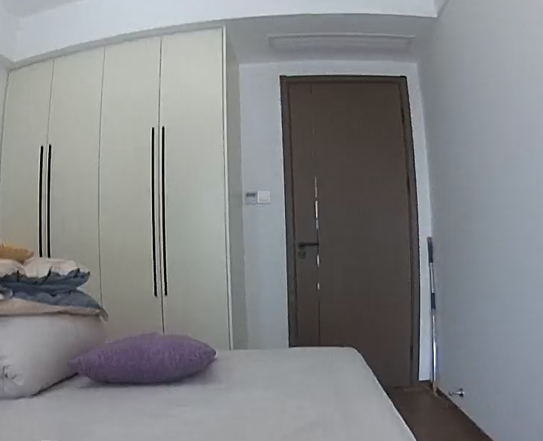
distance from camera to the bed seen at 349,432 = 0.82 m
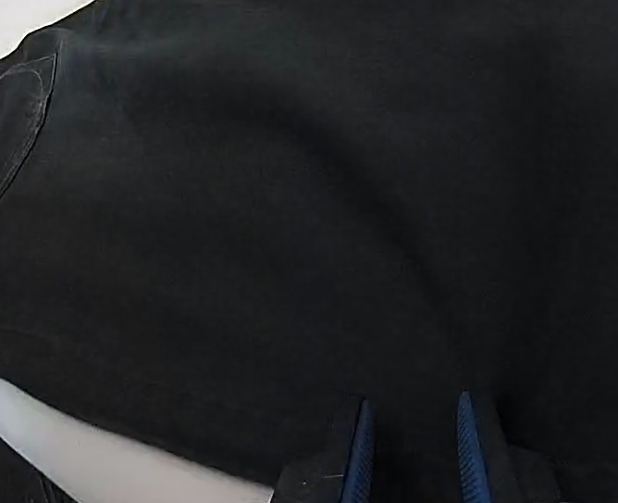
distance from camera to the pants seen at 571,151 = 0.12 m
